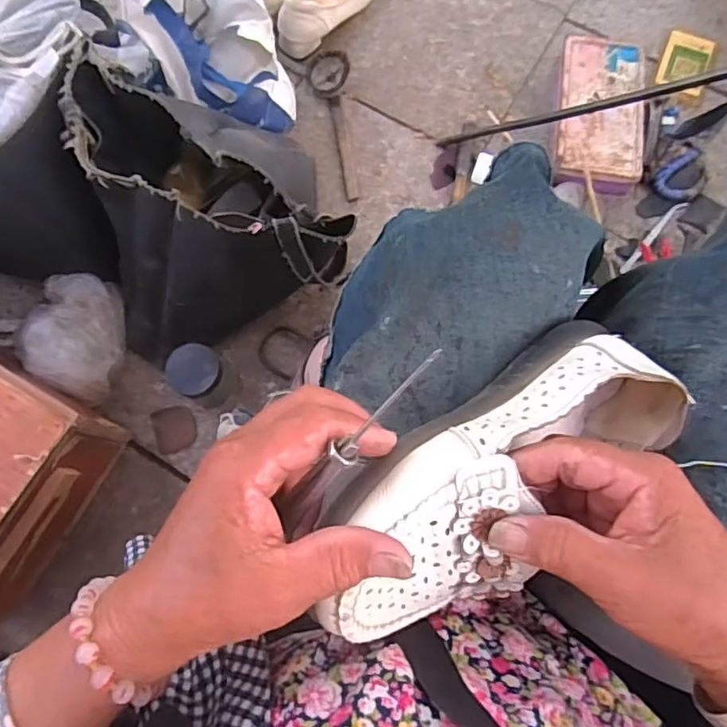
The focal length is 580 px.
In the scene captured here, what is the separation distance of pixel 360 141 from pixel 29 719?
796mm

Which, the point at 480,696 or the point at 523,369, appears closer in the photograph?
the point at 480,696

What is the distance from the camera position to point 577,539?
0.241 meters

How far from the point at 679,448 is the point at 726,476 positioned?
0.027 meters

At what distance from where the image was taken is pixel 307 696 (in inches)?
10.07

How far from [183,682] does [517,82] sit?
35.21 inches

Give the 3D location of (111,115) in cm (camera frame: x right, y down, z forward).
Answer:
(-29.4, -29.0, 66.9)

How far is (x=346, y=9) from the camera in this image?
87.1 cm

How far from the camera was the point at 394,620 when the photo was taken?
10.93 inches

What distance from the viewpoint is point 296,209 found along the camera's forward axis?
23.16 inches

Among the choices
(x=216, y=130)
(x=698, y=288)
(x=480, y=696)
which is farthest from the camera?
(x=216, y=130)

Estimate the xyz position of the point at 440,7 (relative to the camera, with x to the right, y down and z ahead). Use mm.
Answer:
(122, -562, 905)

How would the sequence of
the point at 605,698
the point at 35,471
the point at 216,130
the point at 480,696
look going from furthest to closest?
the point at 216,130
the point at 35,471
the point at 605,698
the point at 480,696

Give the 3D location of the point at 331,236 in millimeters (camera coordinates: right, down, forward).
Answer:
(-33, -130, 592)

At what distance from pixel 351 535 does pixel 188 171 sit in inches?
24.31

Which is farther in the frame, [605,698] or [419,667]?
[605,698]

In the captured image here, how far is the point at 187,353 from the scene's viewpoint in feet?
2.267

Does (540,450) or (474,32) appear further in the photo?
(474,32)

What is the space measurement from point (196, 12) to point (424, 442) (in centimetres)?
71.2

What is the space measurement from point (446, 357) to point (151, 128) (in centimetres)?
56.0

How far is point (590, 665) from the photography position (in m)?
0.319

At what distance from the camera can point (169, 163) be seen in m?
0.737

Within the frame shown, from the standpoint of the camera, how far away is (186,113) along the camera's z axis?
597 millimetres
